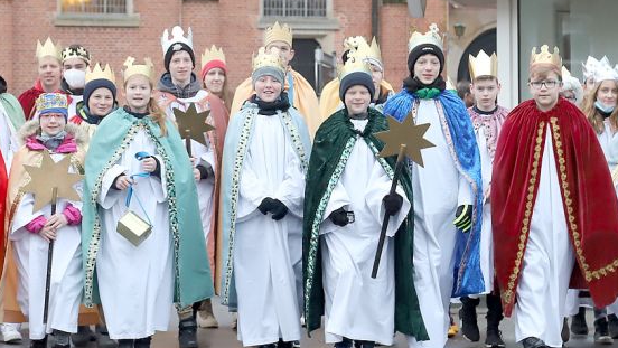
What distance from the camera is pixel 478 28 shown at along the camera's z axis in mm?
40489

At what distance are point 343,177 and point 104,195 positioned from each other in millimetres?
1455

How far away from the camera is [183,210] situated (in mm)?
11624

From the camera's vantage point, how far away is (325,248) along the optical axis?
11.3m

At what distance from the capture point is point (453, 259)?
467 inches

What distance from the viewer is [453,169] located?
11.7m

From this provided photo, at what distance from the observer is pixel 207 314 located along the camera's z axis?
47.1 feet

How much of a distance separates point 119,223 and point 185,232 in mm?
508

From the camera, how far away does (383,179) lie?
11.2 m

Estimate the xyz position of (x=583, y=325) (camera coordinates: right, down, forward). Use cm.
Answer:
(198, 109, 1342)

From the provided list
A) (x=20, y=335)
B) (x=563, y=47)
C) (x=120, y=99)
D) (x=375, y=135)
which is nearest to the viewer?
(x=375, y=135)

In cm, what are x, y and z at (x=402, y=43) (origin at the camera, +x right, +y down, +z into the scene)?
(204, -286, 4073)

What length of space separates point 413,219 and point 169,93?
3164 mm

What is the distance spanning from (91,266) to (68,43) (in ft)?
95.4

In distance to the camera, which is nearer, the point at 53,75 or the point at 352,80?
the point at 352,80

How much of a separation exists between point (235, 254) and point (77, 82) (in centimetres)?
331

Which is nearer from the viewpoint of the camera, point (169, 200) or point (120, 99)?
point (169, 200)

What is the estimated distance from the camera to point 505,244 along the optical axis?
37.8 feet

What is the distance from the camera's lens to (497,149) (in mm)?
11790

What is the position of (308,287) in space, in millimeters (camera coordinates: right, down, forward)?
(-3, 687, 11331)

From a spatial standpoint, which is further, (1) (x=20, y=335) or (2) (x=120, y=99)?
(2) (x=120, y=99)

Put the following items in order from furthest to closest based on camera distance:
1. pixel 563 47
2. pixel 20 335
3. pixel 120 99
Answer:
1. pixel 120 99
2. pixel 563 47
3. pixel 20 335

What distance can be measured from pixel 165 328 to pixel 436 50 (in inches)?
95.9
